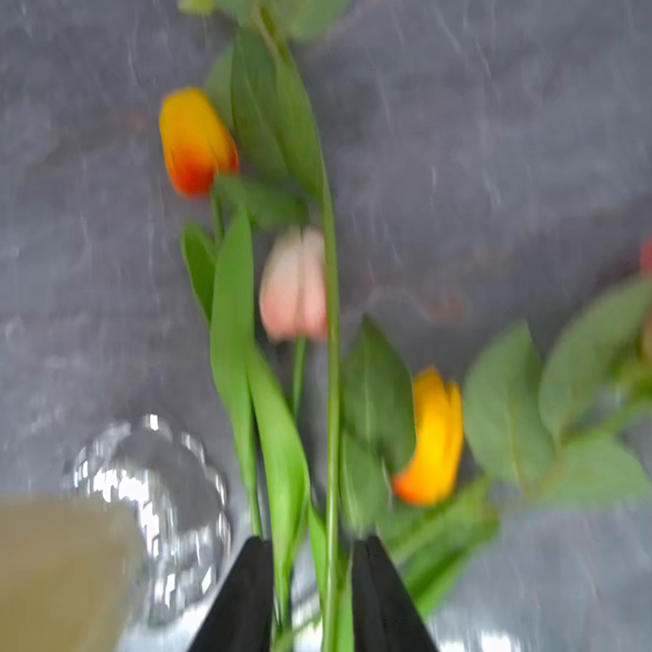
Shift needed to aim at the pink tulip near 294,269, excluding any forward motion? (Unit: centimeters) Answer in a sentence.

Aligning the claw with the pink tulip near 294,269 in the tool frame takes 0.7 centimeters to the left and 3.3 centimeters up.

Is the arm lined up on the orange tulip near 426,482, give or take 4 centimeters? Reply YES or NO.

NO.

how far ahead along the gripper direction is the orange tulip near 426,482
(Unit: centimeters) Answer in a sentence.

The remaining forward travel before the fingers are even with the orange tulip near 426,482 is 5.3 centimeters.

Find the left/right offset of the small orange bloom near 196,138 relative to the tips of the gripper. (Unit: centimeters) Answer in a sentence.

Measured sideways from the fingers, the position of the small orange bloom near 196,138 is 5.0 centimeters to the left.

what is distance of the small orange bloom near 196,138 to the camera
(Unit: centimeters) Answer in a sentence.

The distance between the lens and the small orange bloom near 196,138 is 17.8 centimeters.

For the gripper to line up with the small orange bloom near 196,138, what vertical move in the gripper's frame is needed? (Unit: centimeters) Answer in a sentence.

The up/down offset of the small orange bloom near 196,138 from the tool axis, in the end effector's frame, is 7.6 centimeters up.

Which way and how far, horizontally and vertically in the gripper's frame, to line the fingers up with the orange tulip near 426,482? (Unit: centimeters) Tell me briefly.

Shift 4.3 centimeters to the right and 3.0 centimeters down.

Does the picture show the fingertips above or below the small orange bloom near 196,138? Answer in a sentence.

In the picture, the fingertips are below the small orange bloom near 196,138.

